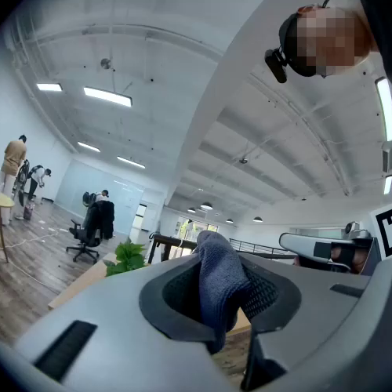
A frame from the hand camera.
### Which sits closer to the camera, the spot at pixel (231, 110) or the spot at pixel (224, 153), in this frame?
spot at pixel (231, 110)

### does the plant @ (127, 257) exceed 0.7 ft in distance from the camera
yes

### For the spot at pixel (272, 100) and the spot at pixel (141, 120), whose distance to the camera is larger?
spot at pixel (141, 120)

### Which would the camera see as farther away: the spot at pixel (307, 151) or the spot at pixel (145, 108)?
spot at pixel (145, 108)

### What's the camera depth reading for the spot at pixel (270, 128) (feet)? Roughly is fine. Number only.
7

